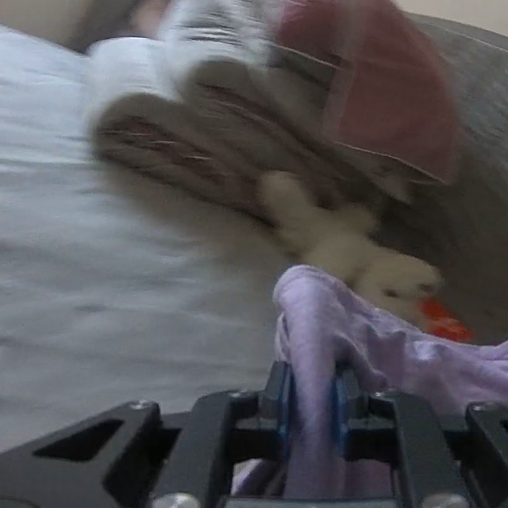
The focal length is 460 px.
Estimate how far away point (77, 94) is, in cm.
82.9
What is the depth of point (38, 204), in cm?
42.9
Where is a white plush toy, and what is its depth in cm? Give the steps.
Location: (331, 240)
Edge pixels: (259, 190), (432, 293)
Span in pixels = sqrt((432 - 259)**2 + (293 - 190)**2) = 201 px
Actual span ~ 30.4 cm
Depth = focal length * actual span / span in pixels = 460 * 30.4 / 201 = 69.6 cm
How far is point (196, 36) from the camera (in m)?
0.767
